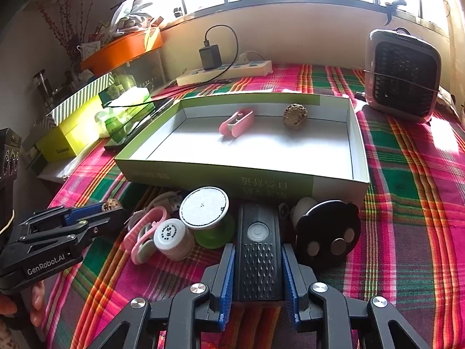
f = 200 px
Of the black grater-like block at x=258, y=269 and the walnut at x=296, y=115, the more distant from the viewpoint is the walnut.
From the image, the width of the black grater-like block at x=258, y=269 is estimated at 0.025m.
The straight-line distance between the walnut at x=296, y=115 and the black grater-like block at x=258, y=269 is 0.170m.
